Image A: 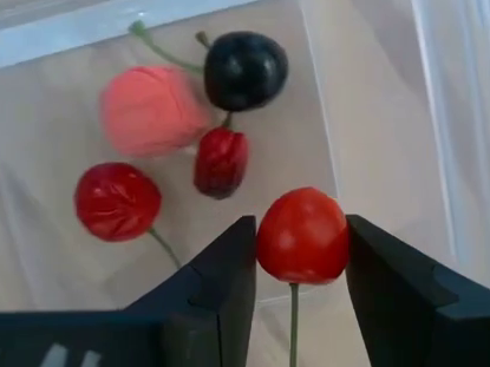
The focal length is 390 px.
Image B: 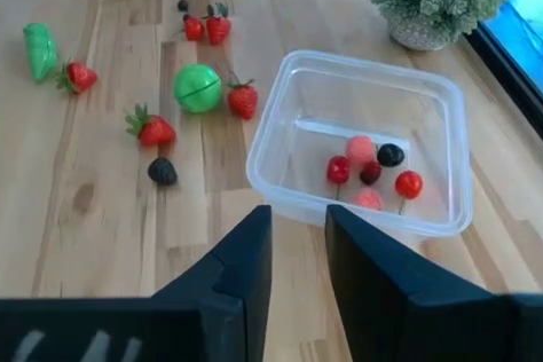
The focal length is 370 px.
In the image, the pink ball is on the right.
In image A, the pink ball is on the left.
